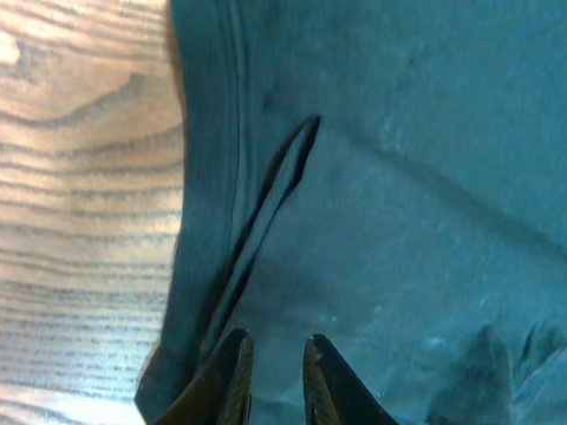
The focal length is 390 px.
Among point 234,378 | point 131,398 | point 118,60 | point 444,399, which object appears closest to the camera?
point 234,378

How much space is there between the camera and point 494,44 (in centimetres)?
14.7

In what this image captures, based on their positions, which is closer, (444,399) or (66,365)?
(66,365)

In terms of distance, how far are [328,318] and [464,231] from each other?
6.7 centimetres

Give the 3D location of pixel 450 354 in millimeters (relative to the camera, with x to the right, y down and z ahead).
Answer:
(74, 63, 169)

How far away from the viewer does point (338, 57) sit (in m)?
0.14

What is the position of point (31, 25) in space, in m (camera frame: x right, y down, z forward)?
(-0.081, -0.060, 0.121)

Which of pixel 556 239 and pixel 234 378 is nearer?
pixel 234 378

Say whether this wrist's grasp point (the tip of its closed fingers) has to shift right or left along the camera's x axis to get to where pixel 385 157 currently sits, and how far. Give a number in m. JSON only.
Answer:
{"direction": "right", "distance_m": 0.041}

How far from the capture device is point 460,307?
0.544 ft

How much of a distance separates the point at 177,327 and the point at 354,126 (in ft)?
0.34

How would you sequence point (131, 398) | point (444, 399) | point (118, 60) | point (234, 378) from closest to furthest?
point (234, 378), point (118, 60), point (131, 398), point (444, 399)

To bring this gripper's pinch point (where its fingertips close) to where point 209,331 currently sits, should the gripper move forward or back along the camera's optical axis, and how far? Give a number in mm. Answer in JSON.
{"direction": "forward", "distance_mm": 54}

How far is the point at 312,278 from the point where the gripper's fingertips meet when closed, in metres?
0.06

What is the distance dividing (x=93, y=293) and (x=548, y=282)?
7.46 inches

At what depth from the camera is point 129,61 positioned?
12.8 cm

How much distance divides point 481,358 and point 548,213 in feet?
0.23

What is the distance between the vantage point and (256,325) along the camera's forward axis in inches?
5.99

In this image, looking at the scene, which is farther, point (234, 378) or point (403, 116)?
point (403, 116)

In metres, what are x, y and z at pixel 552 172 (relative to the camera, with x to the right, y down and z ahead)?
(0.113, -0.017, 0.161)

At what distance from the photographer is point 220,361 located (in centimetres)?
7.4

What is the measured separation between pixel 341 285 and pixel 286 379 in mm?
46

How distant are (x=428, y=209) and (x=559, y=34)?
8.5cm

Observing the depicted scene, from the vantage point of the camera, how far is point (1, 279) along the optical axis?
13.4cm

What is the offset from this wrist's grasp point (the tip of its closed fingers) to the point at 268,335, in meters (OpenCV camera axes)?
(-0.004, 0.016, 0.059)

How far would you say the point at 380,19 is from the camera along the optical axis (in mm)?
138

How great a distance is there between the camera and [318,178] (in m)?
0.14
